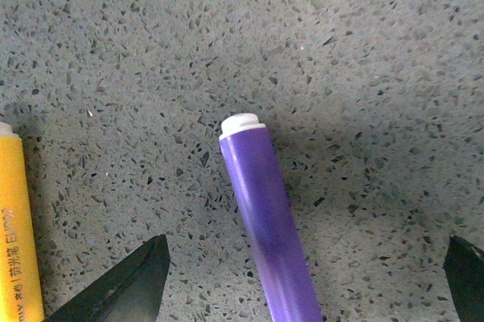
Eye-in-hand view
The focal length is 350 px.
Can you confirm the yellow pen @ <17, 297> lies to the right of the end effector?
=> Nope
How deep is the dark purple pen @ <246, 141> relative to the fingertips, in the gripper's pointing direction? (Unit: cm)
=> About 1.5 cm
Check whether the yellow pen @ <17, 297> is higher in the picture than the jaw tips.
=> Nope
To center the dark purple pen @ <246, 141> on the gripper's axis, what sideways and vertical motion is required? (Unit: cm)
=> 1.6 cm left and 2.8 cm up
